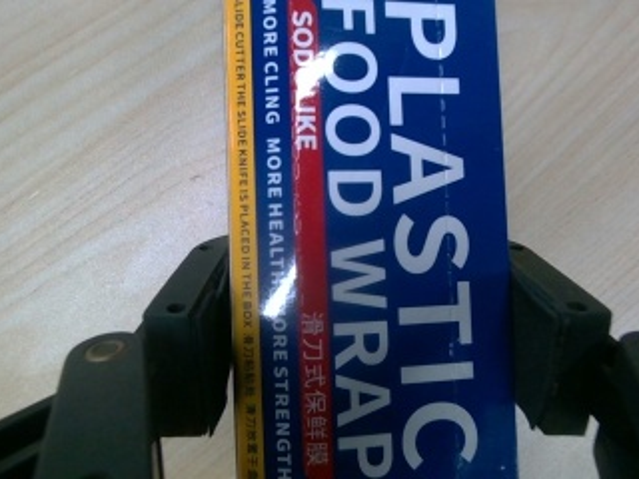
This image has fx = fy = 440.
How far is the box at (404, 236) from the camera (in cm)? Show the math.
Actual size ~ 4.4 cm
Edges: (232, 242), (506, 234)
Apparent size = sqrt((506 - 232)**2 + (242 - 234)**2) = 274 px
Distance from the camera = focal length * actual size / apparent size = 440 * 4.4 / 274 = 7.1 cm
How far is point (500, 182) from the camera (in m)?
0.070
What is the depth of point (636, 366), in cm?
6.1
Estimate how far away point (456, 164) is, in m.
0.069
